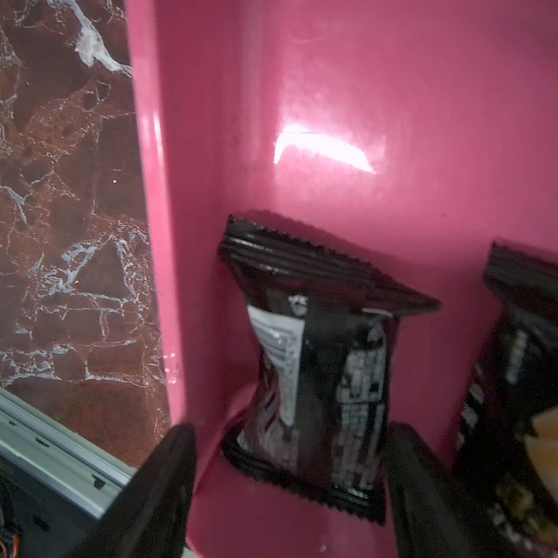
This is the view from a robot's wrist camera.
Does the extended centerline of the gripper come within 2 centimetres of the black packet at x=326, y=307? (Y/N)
N

